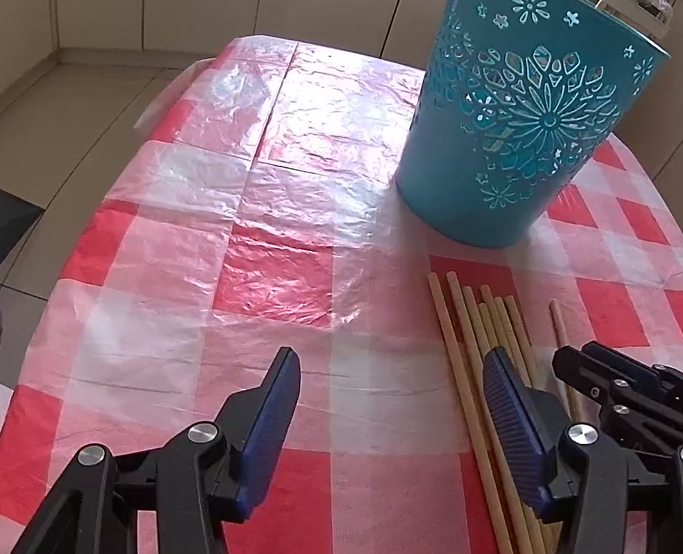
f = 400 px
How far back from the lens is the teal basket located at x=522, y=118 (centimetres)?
Approximately 16.1 cm
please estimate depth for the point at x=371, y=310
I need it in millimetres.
Approximately 196 mm
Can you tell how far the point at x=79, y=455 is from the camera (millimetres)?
Approximately 68 mm
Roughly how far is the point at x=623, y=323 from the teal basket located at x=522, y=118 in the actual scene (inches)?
Approximately 6.6 in
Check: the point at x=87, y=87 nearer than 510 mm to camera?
Nope
